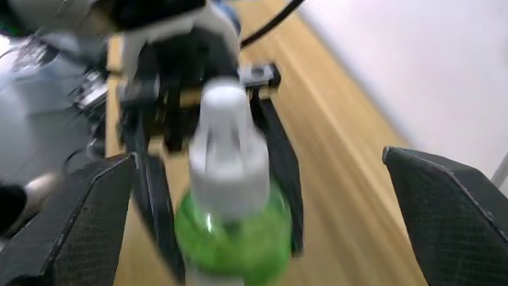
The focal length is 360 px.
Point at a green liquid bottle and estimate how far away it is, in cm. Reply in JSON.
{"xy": [232, 221], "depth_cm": 12.3}
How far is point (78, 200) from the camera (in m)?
0.071
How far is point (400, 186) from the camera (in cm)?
9.8
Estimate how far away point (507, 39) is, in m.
0.236
